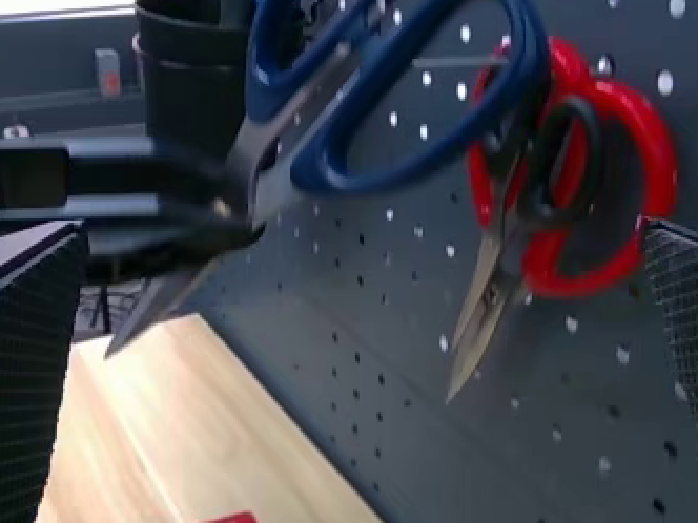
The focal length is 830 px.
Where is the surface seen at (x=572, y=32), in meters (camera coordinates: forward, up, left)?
(0.267, 0.074, -0.072)

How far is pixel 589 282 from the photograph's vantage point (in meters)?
0.266

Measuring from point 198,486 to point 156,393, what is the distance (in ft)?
0.350

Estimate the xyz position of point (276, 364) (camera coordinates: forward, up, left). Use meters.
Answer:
(0.575, -0.070, 0.050)

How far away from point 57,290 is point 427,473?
0.360m

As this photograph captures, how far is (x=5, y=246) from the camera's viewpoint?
86 mm

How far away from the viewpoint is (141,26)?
1.154 feet

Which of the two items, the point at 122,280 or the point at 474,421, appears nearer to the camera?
the point at 122,280

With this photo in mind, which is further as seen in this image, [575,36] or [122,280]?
[575,36]

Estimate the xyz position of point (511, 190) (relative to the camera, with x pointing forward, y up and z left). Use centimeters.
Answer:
(27.3, 2.4, -5.3)

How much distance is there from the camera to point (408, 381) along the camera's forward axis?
1.392 feet

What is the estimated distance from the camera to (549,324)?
0.315 meters

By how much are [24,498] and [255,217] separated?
0.517 ft

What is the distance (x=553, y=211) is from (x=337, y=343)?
0.243 meters

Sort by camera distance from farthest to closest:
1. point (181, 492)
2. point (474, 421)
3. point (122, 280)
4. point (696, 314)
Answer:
point (181, 492) → point (474, 421) → point (122, 280) → point (696, 314)

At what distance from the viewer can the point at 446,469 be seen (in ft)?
1.351

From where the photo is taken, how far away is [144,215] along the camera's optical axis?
0.223 meters

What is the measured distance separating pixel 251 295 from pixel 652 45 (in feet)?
1.303

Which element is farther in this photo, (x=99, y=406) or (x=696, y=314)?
(x=99, y=406)

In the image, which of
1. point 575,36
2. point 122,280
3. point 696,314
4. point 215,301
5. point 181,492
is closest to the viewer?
point 696,314

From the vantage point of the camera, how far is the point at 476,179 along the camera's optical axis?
0.953 ft

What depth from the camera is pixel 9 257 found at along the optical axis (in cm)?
8.2

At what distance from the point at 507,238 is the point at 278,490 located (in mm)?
271
